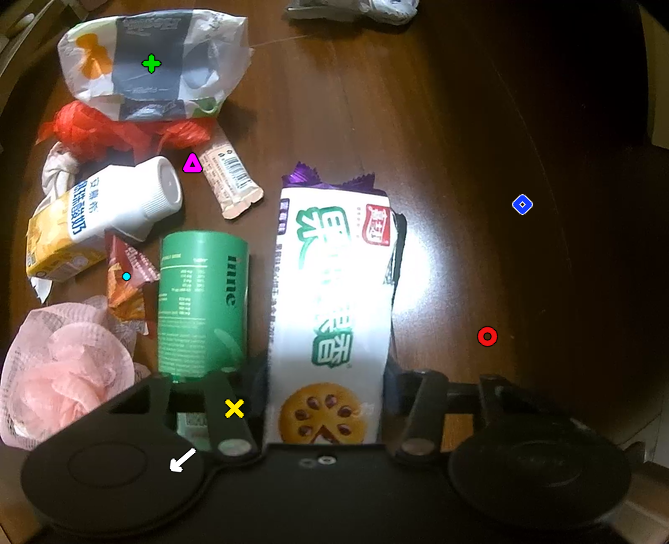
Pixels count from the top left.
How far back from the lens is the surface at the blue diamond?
about 7.1 inches

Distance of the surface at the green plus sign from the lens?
about 4.6 inches

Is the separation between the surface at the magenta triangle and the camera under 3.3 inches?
no

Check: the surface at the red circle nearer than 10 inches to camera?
yes

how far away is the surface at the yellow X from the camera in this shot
about 2.9 inches

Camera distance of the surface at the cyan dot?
about 5.8 inches

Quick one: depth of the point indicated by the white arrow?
about 1.8 inches

